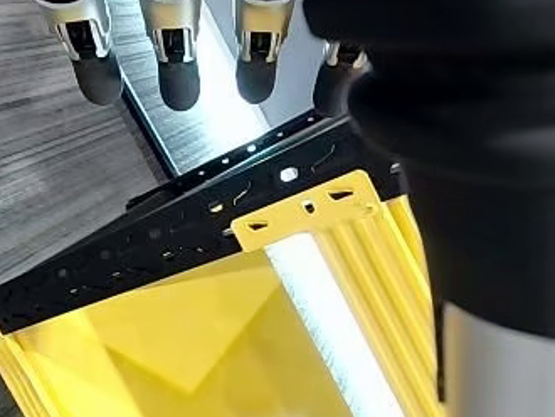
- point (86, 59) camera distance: 16 cm
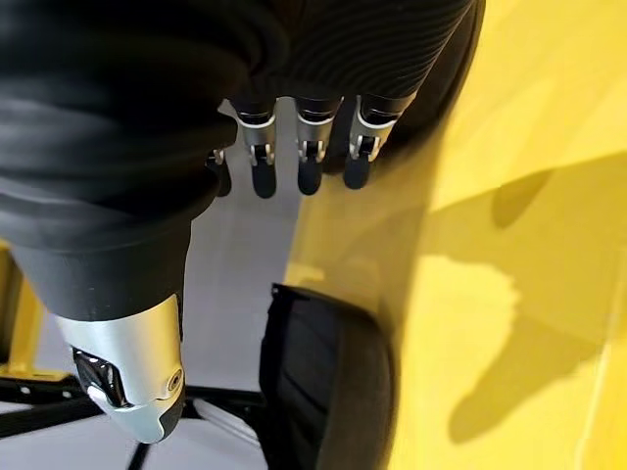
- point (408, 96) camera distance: 9 cm
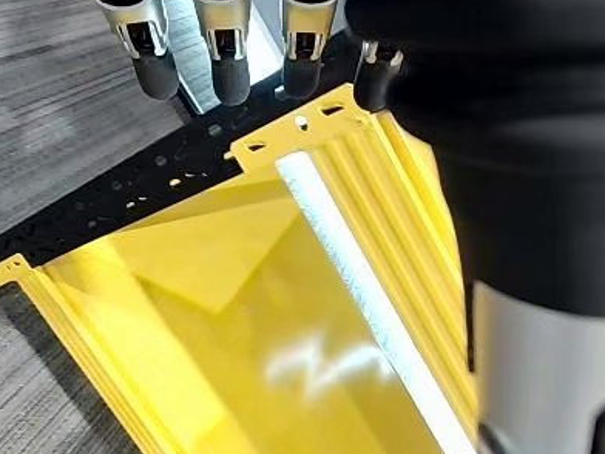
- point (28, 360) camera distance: 64 cm
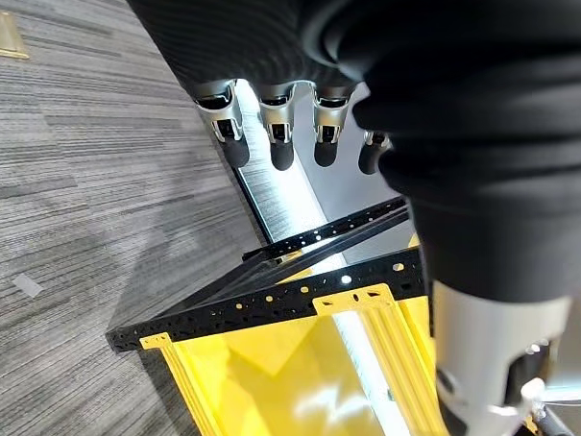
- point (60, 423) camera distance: 50 cm
